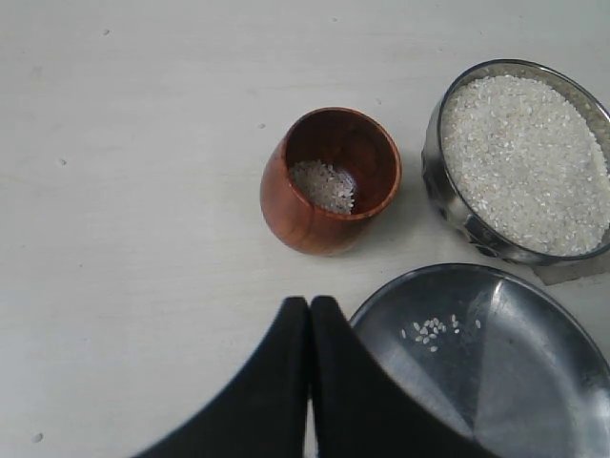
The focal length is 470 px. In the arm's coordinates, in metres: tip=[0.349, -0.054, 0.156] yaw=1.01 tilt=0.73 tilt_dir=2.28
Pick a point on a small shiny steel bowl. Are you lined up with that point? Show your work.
Small shiny steel bowl: pixel (445, 196)
Spot straight below the gripper: (232, 352)
Error right in the image ≈ 0.114 m
Error up in the image ≈ 0.088 m
Image right, in the arm's axes = (cos(yaw), sin(yaw)) = (cos(1.01), sin(1.01)) = (0.532, 0.847)
Image up, in the arm's axes = (-sin(yaw), cos(yaw)) = (-0.847, 0.532)
Move = error right × image right + error up × image up = 0.114 × (0.532, 0.847) + 0.088 × (-0.847, 0.532) = (-0.014, 0.143) m
Target = tip + move = (0.349, -0.054) + (-0.014, 0.143) = (0.335, 0.089) m
Length of the move = √((-0.014)² + 0.143²) = 0.144 m
Lined up (within 0.02 m)? 0.144 ≥ 0.02, so no
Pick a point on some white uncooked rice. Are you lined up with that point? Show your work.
White uncooked rice: pixel (526, 161)
Spot straight below the gripper: (232, 352)
Error right in the image ≈ 0.172 m
Error up in the image ≈ 0.117 m
Image right, in the arm's axes = (cos(yaw), sin(yaw)) = (cos(1.01), sin(1.01)) = (0.532, 0.847)
Image up, in the arm's axes = (-sin(yaw), cos(yaw)) = (-0.847, 0.532)
Move = error right × image right + error up × image up = 0.172 × (0.532, 0.847) + 0.117 × (-0.847, 0.532) = (-0.008, 0.208) m
Target = tip + move = (0.349, -0.054) + (-0.008, 0.208) = (0.341, 0.154) m
Length of the move = √((-0.008)² + 0.208²) = 0.208 m
Lined up (within 0.02 m)? 0.208 ≥ 0.02, so no
